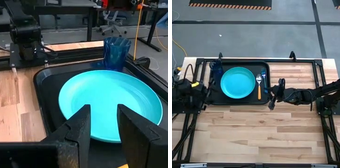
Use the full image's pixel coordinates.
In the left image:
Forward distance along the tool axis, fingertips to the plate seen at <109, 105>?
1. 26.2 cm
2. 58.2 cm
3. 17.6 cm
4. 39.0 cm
1.
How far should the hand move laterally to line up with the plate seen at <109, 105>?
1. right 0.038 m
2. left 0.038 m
1.
